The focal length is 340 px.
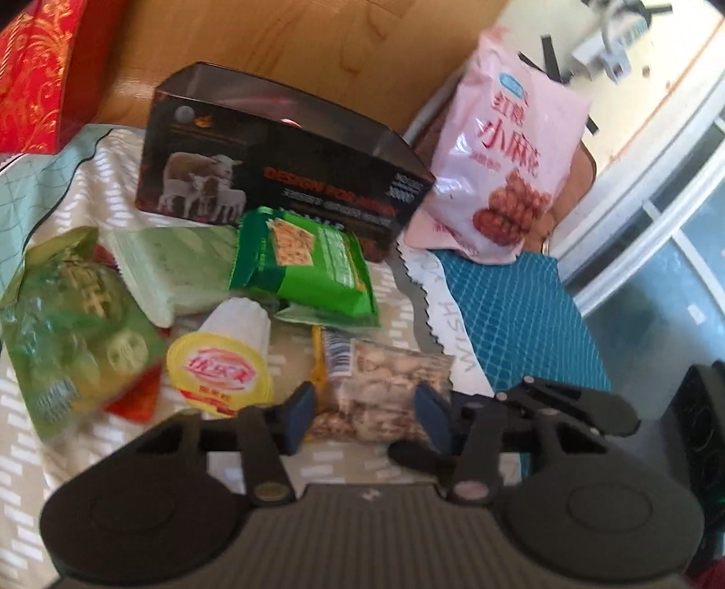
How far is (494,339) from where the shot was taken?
28.3cm

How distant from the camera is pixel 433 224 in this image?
0.325m

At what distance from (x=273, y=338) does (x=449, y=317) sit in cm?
14.8

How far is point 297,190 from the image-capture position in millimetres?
205

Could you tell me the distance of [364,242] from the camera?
251mm

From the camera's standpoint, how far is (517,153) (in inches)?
11.02

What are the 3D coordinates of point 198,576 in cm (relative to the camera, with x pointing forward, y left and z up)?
(3.5, 2.7, -4.1)

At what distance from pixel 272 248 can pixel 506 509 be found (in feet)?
0.485

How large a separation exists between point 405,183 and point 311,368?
0.457ft

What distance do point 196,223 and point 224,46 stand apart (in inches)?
8.08

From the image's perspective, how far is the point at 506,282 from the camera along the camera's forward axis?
369 millimetres

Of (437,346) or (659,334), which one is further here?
(659,334)

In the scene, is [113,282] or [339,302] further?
[339,302]

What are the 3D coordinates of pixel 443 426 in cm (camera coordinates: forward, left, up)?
(10.3, -2.3, -3.7)

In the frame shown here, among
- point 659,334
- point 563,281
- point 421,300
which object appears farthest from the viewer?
point 563,281

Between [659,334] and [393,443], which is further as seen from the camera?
[659,334]

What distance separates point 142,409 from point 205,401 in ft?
0.097

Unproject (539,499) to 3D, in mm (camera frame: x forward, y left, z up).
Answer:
(53, -33, -37)

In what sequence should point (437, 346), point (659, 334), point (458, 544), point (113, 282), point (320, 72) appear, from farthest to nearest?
point (659, 334) > point (320, 72) > point (437, 346) > point (113, 282) > point (458, 544)

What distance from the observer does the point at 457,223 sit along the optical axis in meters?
0.321

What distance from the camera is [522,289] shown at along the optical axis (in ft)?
1.246

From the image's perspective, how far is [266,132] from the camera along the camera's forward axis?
0.558 feet

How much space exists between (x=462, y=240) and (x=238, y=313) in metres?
0.261
